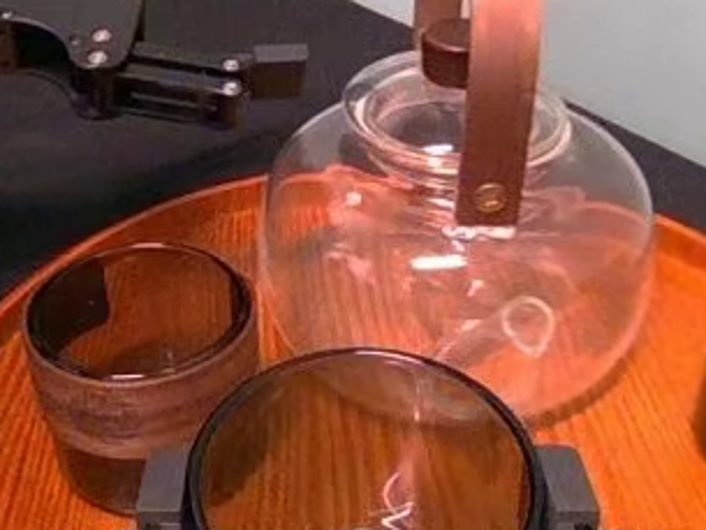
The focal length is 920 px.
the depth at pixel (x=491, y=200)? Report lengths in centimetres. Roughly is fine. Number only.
26
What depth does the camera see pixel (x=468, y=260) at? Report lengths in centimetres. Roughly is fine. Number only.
28
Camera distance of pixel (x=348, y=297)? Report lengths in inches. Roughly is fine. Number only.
12
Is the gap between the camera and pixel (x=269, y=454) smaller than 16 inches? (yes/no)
Yes.
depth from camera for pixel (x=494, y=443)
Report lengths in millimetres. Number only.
186
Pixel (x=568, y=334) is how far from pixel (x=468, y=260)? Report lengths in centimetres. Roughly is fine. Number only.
4
